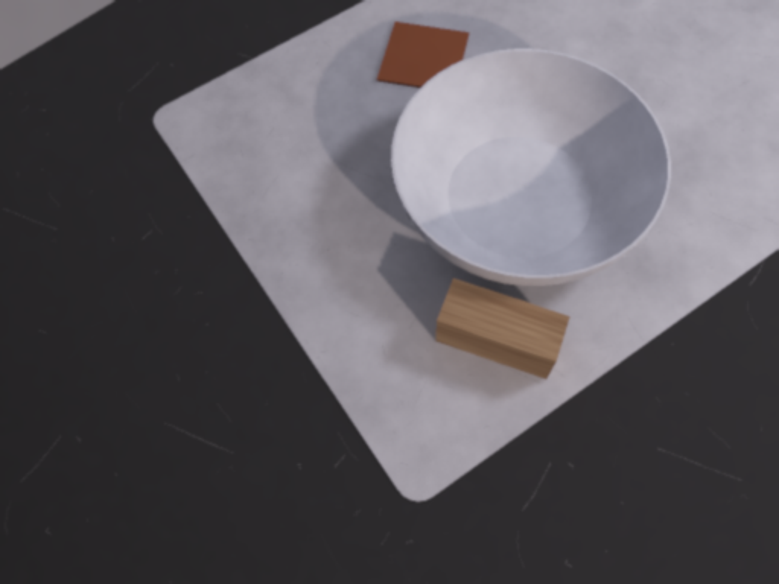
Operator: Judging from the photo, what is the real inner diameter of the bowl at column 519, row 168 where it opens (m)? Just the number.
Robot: 0.206
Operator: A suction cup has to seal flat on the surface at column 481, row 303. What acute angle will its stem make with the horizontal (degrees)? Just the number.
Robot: 90
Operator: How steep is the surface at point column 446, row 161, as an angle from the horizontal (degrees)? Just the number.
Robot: 30
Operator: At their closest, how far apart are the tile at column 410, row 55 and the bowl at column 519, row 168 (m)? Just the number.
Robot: 0.040
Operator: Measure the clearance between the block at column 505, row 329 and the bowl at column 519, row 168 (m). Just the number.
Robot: 0.007
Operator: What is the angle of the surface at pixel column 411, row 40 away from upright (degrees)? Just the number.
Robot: 90
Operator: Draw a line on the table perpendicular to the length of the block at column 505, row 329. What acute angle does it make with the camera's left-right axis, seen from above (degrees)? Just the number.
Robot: 64
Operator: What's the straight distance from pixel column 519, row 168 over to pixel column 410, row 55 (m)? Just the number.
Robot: 0.160
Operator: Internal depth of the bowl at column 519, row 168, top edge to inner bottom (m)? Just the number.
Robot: 0.057
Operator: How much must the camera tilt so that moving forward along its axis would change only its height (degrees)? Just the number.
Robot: 25
